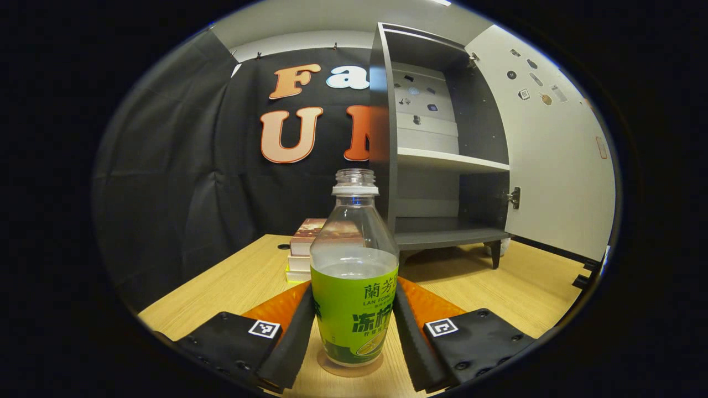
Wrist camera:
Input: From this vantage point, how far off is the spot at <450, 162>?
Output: 36.2 cm
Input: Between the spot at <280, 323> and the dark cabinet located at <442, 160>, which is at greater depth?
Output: the dark cabinet located at <442, 160>
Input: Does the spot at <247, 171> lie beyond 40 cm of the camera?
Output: yep
